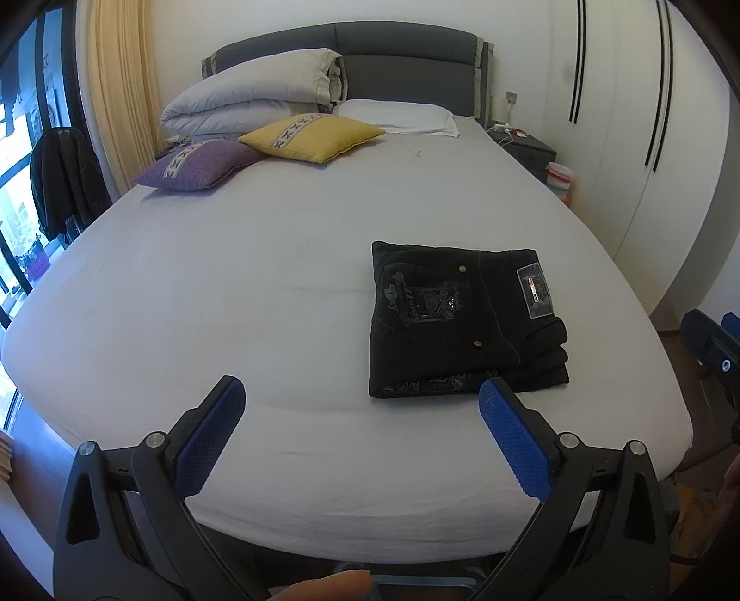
For this image, is the camera closer to the spot at (x=585, y=269) or not, when compared with the folded pants at (x=463, y=324)? Answer yes or no. no
Any idea how far the folded pants at (x=463, y=324) is from the spot at (x=238, y=325)? ~29 centimeters
The spot at (x=231, y=195) is how far from the camera? ~69 centimeters
